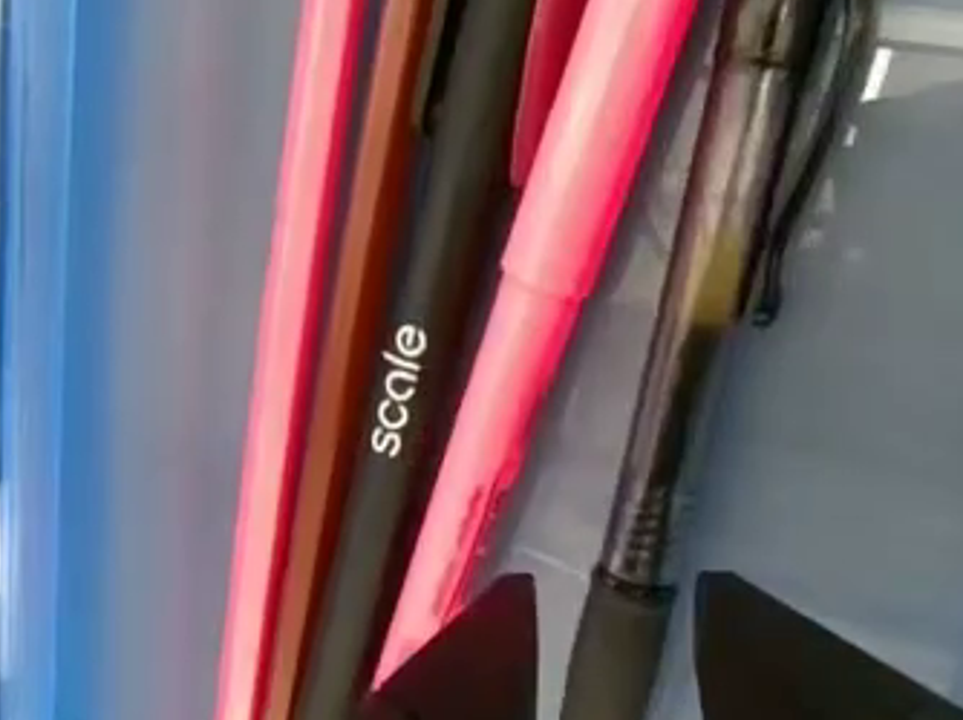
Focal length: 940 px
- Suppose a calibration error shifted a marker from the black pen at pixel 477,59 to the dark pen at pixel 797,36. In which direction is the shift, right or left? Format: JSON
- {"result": "right"}
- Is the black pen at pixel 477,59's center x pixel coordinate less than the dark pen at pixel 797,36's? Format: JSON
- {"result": "yes"}
